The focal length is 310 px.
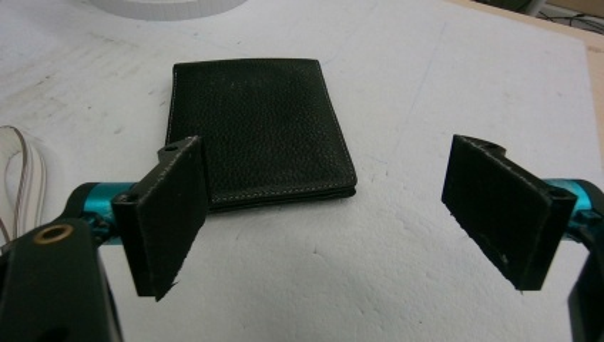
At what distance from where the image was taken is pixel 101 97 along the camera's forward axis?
7.92 inches

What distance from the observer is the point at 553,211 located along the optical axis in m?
0.07

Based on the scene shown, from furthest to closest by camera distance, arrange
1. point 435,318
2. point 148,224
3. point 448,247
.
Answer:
point 448,247 > point 435,318 > point 148,224

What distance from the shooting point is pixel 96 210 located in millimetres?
75

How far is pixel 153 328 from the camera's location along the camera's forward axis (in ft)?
0.40

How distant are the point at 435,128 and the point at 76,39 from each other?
27.8cm

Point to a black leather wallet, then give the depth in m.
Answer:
(257, 131), 0.170 m

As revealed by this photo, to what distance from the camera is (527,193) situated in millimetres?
71

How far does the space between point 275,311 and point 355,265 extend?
0.04 meters

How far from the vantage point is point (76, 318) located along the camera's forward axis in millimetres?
45

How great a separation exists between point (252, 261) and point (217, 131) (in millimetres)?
72

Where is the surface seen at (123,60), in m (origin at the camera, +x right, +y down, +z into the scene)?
(-0.132, -0.081, 0.228)

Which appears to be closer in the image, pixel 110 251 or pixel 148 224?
pixel 148 224

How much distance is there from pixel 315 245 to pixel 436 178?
0.272 ft

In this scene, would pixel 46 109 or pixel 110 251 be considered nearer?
pixel 110 251

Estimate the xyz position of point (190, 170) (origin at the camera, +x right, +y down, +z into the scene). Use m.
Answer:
(-0.033, 0.000, 0.091)

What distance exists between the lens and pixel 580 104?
0.23 metres

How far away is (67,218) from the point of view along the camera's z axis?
7.4 cm
